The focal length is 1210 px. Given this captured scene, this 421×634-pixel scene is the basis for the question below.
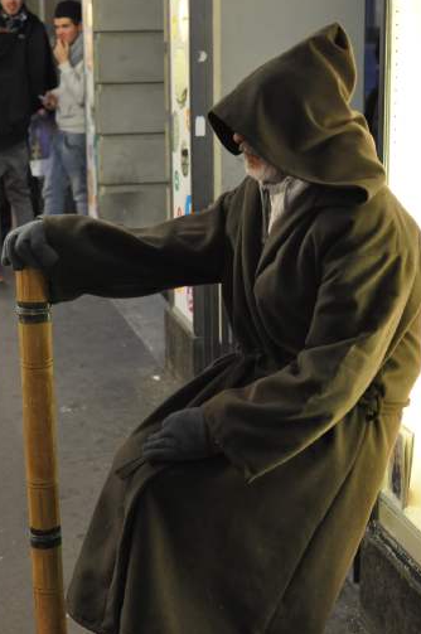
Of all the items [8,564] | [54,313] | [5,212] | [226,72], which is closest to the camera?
[8,564]

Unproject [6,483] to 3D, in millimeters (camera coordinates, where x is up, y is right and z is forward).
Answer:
(-706, -864, 5138)

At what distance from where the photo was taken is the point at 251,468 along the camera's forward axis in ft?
8.29

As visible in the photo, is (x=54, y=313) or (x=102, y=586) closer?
(x=102, y=586)

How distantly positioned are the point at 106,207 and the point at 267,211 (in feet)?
22.1

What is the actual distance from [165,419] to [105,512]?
0.30m

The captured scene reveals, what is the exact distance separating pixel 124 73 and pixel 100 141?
21.5 inches

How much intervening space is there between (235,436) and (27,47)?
6.55 metres

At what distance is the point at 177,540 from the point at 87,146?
7.37m

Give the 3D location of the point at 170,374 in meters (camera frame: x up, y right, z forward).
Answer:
(-0.31, -0.21, 6.55)

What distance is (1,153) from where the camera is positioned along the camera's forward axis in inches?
342

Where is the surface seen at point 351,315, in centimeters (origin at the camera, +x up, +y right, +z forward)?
(0, 29, 250)

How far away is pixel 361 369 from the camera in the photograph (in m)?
2.50

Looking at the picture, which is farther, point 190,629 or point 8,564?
point 8,564

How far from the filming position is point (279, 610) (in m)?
2.66

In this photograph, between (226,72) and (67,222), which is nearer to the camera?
(67,222)

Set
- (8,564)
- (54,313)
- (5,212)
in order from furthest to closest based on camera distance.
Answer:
(5,212), (54,313), (8,564)

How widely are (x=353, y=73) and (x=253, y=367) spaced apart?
72 centimetres

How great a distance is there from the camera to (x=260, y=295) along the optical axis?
2701 millimetres

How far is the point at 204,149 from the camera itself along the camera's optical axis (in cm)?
552

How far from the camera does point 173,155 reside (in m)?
6.30

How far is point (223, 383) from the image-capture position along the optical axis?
2.91m

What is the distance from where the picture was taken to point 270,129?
2.55 m
